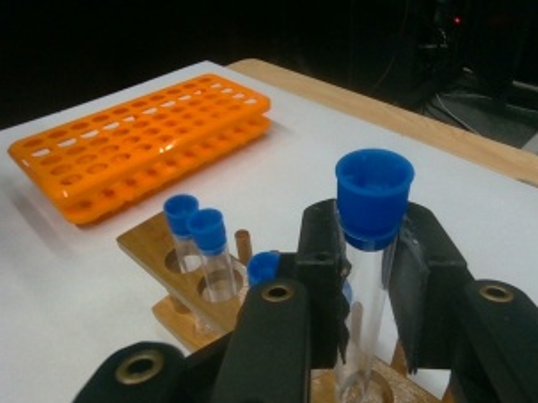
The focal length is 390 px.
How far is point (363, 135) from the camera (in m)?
0.476
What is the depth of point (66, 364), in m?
0.256
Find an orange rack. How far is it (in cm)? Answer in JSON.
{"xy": [109, 157], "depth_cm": 36.0}
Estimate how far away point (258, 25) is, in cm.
156.8
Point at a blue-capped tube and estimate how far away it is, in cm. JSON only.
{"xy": [371, 171], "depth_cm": 7.3}
